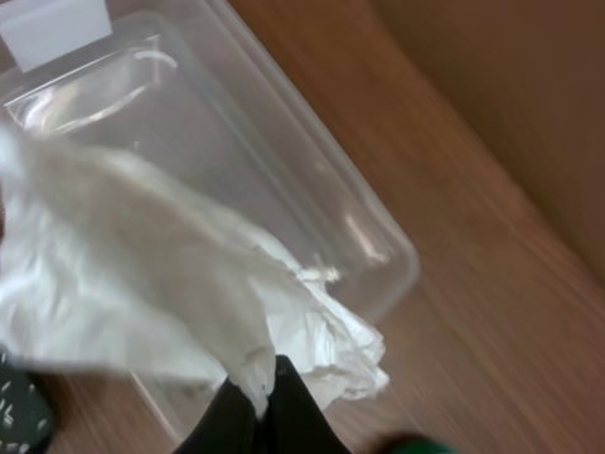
Prompt: The spot at pixel (102, 112) is how far from the camera? (Unit: cm)
Response: 34.4cm

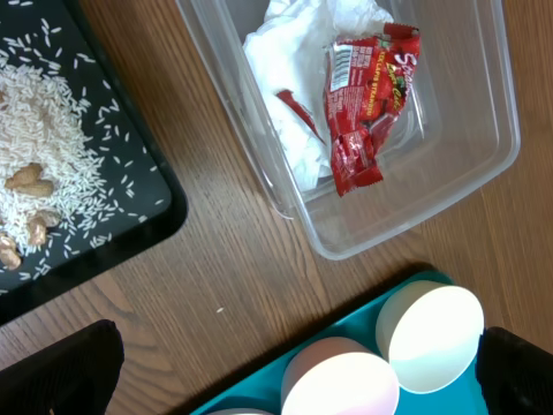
Prompt: The spot at pixel (498, 150) is how far from the camera? (Unit: cm)
Response: 28.3cm

